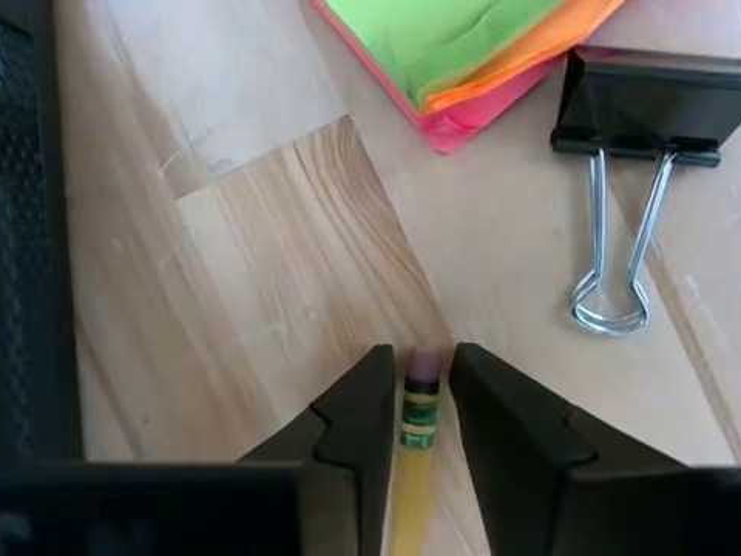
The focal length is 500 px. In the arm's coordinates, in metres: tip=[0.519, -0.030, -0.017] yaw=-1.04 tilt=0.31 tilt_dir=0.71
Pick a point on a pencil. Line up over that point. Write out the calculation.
Pencil: at (416, 448)
Where the gripper would land: (429, 370)
Error right in the picture: about -0.003 m
Error up in the picture: about -0.011 m
Picture right, in the arm's axes = (cos(yaw), sin(yaw)) = (cos(-1.04), sin(-1.04)) = (0.506, -0.862)
Picture up, in the arm's axes = (-sin(yaw), cos(yaw)) = (0.862, 0.506)
Move = error right * picture right + error up * picture up = -0.003 * (0.506, -0.862) + (-0.011) * (0.862, 0.506) = (-0.011, -0.003) m
Goal = tip + move = (0.519, -0.030) + (-0.011, -0.003) = (0.508, -0.033) m
Distance to move = sqrt((-0.011)^2 + (-0.003)^2) = 0.011 m
Already lined up (within 0.02 m)? 0.011 < 0.02, so yes
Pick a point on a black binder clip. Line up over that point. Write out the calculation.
Black binder clip: at (646, 138)
Where the gripper would land: (429, 370)
Error right in the picture: about 0.037 m
Error up in the picture: about 0.045 m
Picture right, in the arm's axes = (cos(yaw), sin(yaw)) = (cos(-1.04), sin(-1.04)) = (0.506, -0.862)
Picture up, in the arm's axes = (-sin(yaw), cos(yaw)) = (0.862, 0.506)
Move = error right * picture right + error up * picture up = 0.037 * (0.506, -0.862) + 0.045 * (0.862, 0.506) = (0.058, -0.009) m
Goal = tip + move = (0.519, -0.030) + (0.058, -0.009) = (0.577, -0.039) m
Distance to move = sqrt(0.058^2 + (-0.009)^2) = 0.059 m
Already lined up (within 0.02 m)? 0.059 >= 0.02, so no
